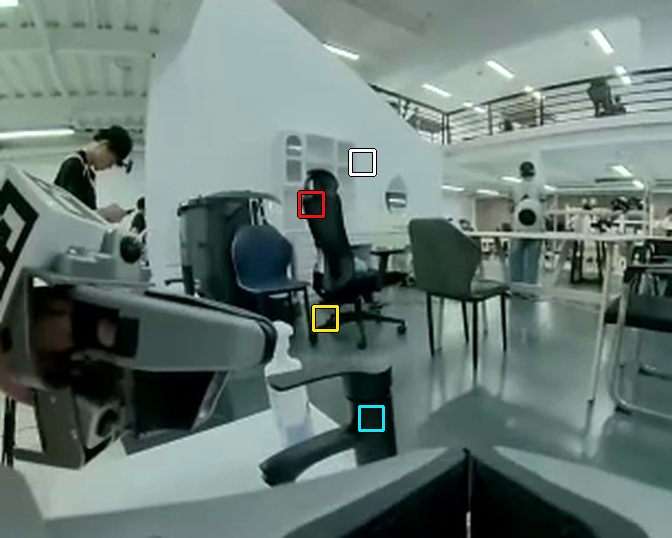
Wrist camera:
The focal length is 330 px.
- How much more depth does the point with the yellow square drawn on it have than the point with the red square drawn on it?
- Around 2.6 feet deeper.
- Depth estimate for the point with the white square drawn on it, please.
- The depth is 14.9 feet.
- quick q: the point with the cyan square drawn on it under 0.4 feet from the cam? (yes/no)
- No.
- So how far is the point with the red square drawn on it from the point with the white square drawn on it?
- About 8.5 feet.
